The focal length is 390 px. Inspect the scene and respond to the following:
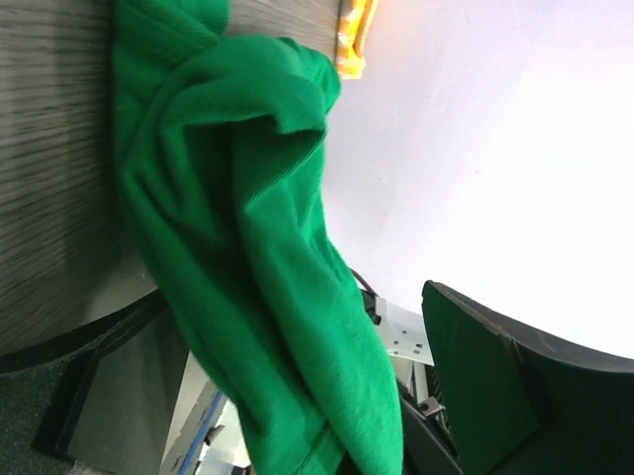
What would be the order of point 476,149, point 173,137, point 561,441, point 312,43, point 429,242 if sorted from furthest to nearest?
1. point 429,242
2. point 476,149
3. point 312,43
4. point 173,137
5. point 561,441

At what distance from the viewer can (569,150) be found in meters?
0.697

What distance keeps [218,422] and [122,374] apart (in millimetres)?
343

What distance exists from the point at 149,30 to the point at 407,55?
674 millimetres

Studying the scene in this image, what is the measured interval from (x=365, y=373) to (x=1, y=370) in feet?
0.350

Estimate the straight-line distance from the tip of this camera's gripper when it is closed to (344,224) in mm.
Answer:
679

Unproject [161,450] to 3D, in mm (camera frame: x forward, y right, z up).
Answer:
(114, -46, -63)

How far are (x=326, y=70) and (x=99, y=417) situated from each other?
223 millimetres

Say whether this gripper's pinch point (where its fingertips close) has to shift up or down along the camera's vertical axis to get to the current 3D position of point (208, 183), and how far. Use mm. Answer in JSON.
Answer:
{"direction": "up", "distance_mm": 33}

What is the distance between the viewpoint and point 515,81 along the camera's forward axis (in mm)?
670

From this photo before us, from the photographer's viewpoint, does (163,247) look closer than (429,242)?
Yes

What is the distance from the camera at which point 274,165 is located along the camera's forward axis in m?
0.101

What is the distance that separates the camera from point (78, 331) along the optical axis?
0.091 m

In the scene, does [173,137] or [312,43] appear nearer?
[173,137]

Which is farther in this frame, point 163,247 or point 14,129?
point 163,247

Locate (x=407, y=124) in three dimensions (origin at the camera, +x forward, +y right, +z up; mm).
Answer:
(726, 168, 216)

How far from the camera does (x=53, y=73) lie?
0.082m

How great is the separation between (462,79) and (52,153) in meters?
0.723

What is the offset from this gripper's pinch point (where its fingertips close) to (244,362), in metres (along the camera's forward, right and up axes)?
(-0.038, -0.018, -0.017)

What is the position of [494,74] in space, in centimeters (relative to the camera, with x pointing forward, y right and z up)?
(67.1, 30.8, 28.7)

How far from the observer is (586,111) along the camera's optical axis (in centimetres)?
66.8

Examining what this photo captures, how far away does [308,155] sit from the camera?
0.102 m

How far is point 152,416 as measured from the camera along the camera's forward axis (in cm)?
10.7

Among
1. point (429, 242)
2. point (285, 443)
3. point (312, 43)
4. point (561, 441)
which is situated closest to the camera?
point (561, 441)

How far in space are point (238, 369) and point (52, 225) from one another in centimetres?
6.1

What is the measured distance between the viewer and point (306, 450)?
0.137 meters

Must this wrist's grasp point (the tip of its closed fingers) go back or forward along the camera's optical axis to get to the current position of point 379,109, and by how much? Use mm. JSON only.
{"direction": "forward", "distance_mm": 572}
